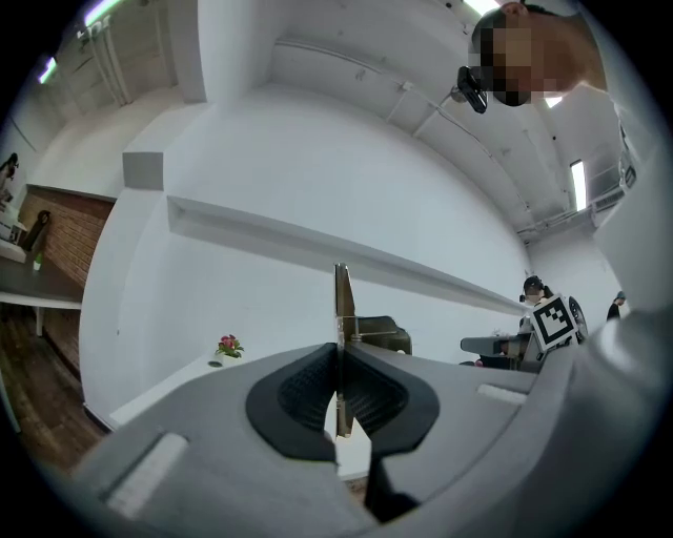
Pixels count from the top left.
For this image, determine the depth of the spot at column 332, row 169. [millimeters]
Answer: 918 mm
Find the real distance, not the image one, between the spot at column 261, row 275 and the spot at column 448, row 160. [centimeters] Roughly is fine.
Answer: 256 cm
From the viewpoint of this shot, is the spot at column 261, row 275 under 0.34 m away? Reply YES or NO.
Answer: NO
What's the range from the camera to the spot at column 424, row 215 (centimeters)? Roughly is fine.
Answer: 109 cm
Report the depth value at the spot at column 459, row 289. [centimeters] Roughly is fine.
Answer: 130 cm
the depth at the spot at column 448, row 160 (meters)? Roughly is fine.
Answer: 1.64 m
